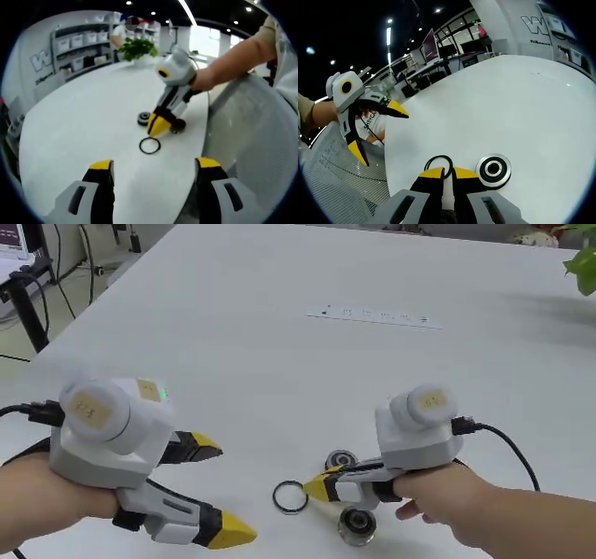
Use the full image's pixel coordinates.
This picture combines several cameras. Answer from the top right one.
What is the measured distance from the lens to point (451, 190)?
0.339ft

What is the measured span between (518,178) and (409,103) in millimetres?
468

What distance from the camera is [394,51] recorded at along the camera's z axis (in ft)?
8.499

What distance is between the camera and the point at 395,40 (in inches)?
80.49

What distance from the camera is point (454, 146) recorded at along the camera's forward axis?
16.1cm

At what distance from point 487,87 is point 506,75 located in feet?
0.407

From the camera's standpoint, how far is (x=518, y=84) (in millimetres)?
223

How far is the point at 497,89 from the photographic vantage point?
0.795ft

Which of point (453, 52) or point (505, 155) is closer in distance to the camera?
point (505, 155)

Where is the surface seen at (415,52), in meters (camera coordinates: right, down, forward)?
(-1.362, -2.728, 3.284)

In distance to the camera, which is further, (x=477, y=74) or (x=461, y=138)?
(x=477, y=74)

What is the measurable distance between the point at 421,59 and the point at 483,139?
4.331 m

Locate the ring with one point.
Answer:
(437, 163)

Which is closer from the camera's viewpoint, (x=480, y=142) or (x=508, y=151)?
(x=508, y=151)

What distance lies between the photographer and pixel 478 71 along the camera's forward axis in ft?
1.406

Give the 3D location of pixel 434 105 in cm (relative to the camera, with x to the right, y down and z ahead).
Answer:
(-4.2, -3.8, 30.2)

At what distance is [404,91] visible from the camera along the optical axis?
2.610 metres

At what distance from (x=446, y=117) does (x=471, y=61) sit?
165.7 centimetres
